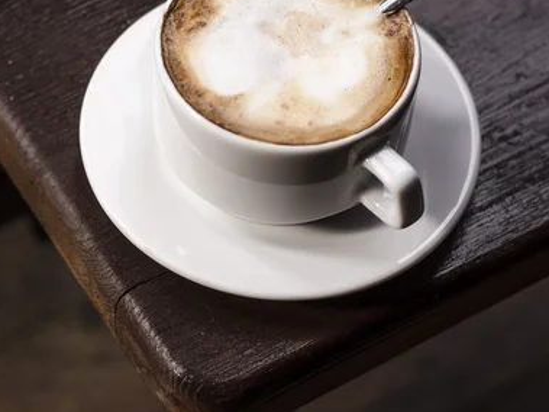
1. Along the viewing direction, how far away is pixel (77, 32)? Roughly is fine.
Roughly 664 millimeters
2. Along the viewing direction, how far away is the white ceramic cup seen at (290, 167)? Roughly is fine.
Roughly 546 millimeters
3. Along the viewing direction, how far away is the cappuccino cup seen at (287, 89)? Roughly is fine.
Roughly 558 millimeters
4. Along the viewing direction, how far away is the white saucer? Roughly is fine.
Roughly 576 millimeters
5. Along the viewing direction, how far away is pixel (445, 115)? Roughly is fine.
Roughly 608 millimeters
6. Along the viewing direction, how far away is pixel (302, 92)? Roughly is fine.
Roughly 558 millimeters
